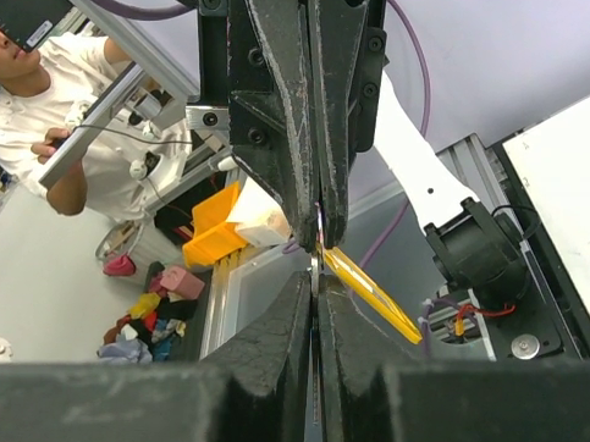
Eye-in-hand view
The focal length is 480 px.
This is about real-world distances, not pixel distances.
The distance from the spot at pixel (123, 331) to the spot at pixel (574, 224) is 224.4 cm.
The camera sees the spot at pixel (270, 143) at a depth of 18.9 cm.
Looking through the camera, the spot at pixel (342, 45) is about 14.7 cm away.
From where the picture was taken, the spot at pixel (574, 224) is about 55.4 cm away.
The spot at pixel (123, 331) lies at roughly 239.3 cm from the camera.
